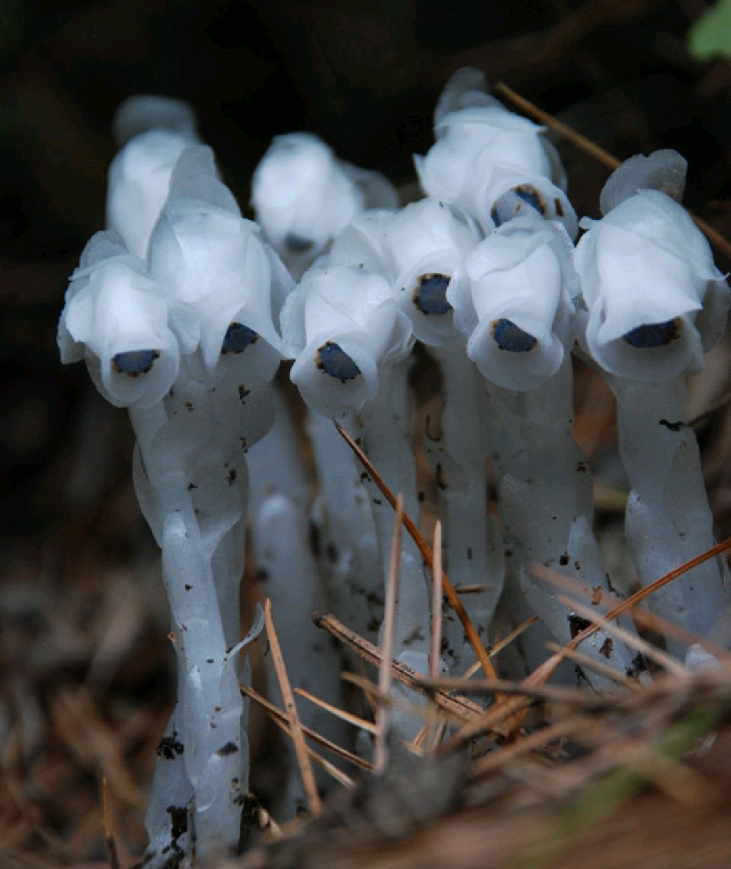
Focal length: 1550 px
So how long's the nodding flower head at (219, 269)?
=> About 0.020 m
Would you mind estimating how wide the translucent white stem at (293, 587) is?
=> About 0.006 m
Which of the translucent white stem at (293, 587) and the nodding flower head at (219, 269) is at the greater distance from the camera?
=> The translucent white stem
